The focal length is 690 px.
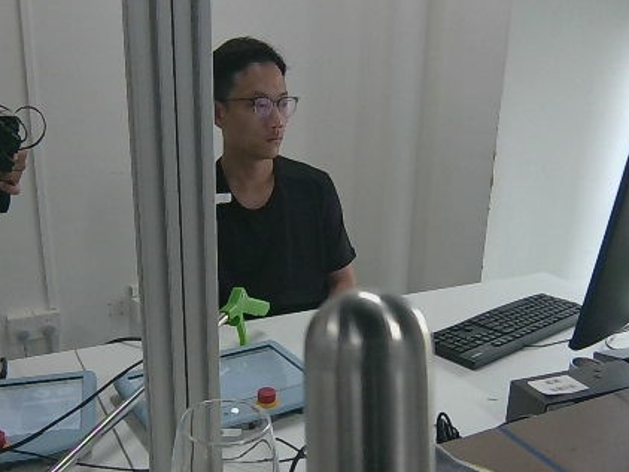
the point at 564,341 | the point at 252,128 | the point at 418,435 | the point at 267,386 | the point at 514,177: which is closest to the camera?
the point at 418,435

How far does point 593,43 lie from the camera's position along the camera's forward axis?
2448mm

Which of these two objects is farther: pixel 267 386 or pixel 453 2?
pixel 453 2

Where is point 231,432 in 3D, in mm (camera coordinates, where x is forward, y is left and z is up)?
(471, 57, -136)

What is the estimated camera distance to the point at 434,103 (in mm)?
2517

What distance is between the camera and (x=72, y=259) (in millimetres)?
2454

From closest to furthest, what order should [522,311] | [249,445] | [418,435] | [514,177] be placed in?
[418,435] < [249,445] < [522,311] < [514,177]

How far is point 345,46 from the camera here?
2710mm

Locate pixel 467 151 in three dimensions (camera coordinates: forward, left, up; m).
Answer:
(2.437, -0.532, 0.295)

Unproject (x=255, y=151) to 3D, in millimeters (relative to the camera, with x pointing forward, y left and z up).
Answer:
(1620, 136, 195)

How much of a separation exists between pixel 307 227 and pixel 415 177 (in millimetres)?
1034

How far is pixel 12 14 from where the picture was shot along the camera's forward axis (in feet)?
7.168

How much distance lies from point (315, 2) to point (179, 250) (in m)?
2.234

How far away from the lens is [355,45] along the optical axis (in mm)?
2729

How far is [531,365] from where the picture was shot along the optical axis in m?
1.259

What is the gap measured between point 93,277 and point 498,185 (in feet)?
4.820

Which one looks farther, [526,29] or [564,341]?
[526,29]

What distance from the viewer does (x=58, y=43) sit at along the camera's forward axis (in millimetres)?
2270

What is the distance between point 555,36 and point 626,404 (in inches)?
68.10

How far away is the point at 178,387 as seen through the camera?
1.939 feet

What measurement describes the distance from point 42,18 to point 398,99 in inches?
48.66

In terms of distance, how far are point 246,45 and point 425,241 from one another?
1288 mm

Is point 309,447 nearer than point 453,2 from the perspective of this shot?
Yes
